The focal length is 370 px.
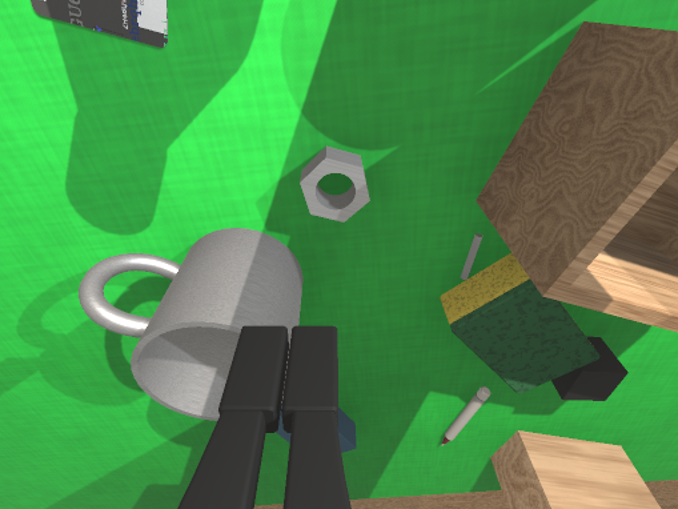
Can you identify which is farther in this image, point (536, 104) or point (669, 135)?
point (536, 104)

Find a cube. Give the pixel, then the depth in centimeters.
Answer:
[593,376], 25.2 centimeters

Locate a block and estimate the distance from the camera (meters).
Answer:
(568, 475), 0.329 meters

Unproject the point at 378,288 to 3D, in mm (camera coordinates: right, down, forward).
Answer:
(27, 23, 246)

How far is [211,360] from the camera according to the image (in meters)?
0.223

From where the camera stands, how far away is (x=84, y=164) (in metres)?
0.193

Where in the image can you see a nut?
(335, 201)

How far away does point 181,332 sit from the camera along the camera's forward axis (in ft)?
0.714

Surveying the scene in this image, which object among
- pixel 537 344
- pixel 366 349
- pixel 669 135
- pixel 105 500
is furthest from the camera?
pixel 105 500

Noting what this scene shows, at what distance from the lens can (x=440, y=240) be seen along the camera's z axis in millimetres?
225

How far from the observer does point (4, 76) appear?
169 millimetres

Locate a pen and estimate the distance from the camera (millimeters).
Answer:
[466,415], 322 millimeters

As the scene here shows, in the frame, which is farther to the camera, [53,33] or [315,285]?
[315,285]

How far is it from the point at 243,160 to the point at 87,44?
81 millimetres

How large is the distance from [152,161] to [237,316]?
0.098 metres

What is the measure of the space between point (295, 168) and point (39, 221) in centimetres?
15.3

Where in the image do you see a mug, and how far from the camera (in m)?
[200,295], 0.169 m

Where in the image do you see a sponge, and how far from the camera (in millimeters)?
[516, 327], 223 millimeters

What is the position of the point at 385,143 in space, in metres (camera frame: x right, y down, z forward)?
(0.024, -0.057, 0.190)

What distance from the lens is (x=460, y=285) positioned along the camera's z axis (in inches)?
9.51

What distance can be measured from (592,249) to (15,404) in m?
0.432

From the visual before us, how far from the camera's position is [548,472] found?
0.326 m

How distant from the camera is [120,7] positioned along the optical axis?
0.154 m
